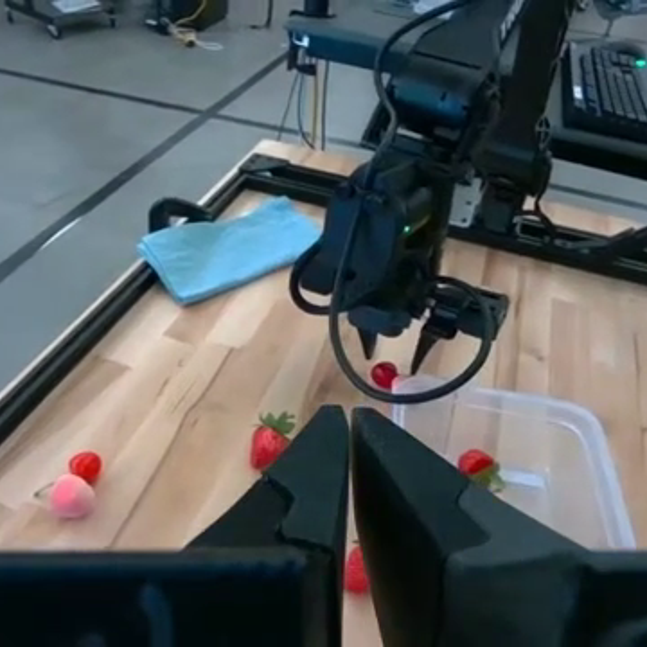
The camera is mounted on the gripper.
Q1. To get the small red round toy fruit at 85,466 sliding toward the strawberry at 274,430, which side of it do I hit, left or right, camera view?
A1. left

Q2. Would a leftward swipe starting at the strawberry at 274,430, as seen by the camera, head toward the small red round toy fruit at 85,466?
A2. yes

